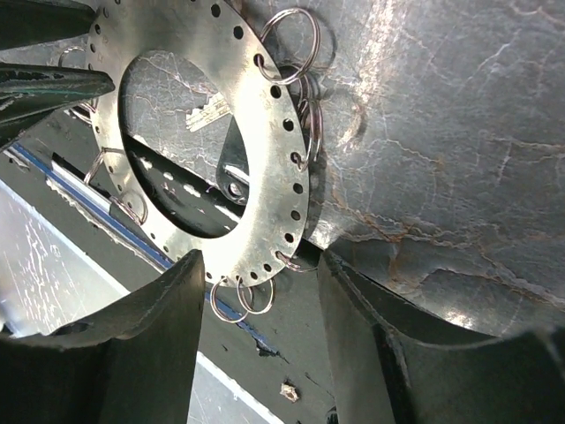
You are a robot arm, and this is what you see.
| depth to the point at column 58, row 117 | 23.3 cm. |
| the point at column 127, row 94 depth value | 18.2 cm. |
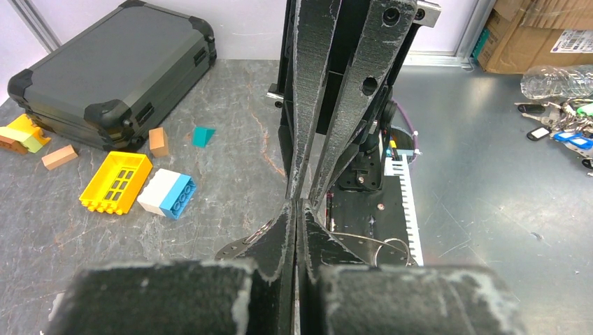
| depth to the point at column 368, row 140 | 50.0 cm. |
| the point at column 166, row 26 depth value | 61.8 cm. |
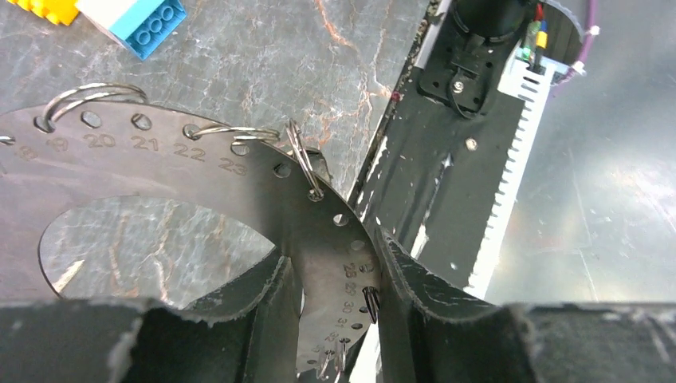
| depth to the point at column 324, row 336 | 12.4 cm. |
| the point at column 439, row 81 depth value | 32.0 cm. |
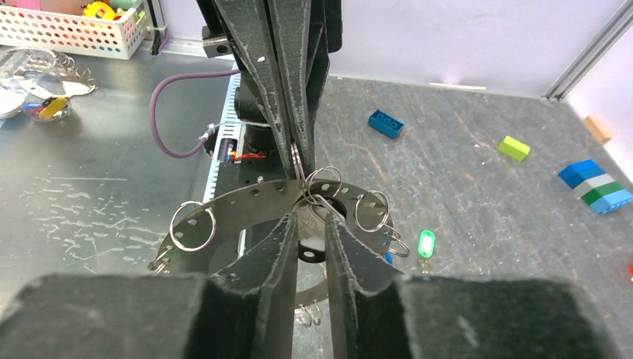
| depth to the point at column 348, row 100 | 68.5 cm. |
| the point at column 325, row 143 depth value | 59.9 cm. |
